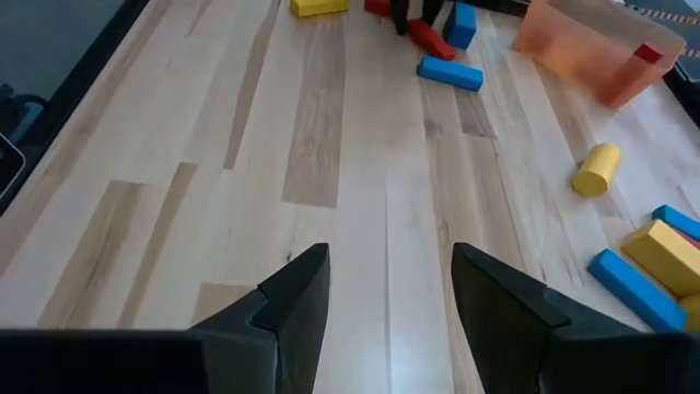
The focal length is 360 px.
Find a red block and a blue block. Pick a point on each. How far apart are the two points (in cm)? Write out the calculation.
Red block: pixel (427, 38), depth ≈ 45.1 cm
Blue block: pixel (451, 72), depth ≈ 41.5 cm
Gap in the image plane ≈ 6.0 cm
Depth gap = 45.1 - 41.5 = 3.6 cm
Straight-line distance = √(gap in the image plane² + depth gap²) = √(6.0² + 3.6²) = 7.0 cm
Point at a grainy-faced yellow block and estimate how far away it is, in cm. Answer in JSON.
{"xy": [594, 175], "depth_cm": 34.8}
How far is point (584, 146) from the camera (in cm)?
41.3
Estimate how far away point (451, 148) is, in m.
0.366
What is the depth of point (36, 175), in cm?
26.1
